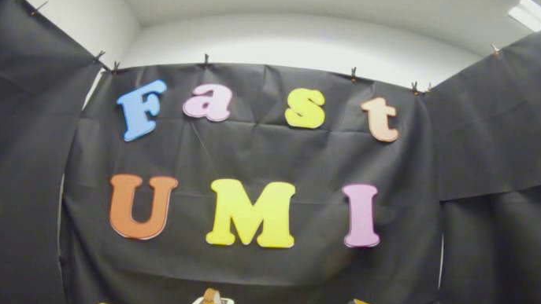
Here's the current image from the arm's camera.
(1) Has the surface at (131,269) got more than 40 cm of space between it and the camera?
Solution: yep
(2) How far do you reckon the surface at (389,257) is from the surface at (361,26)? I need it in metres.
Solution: 1.996
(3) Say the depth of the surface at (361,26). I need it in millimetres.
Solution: 1839
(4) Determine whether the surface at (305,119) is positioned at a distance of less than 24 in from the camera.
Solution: nope
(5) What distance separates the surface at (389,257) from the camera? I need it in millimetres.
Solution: 915
